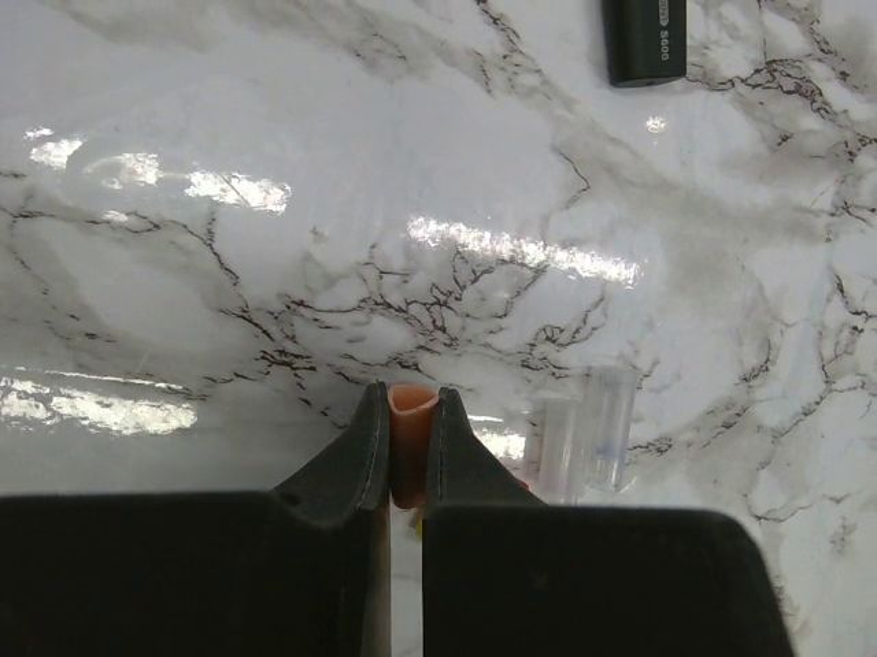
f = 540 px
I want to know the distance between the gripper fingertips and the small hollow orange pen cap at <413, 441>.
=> 2.8 centimetres
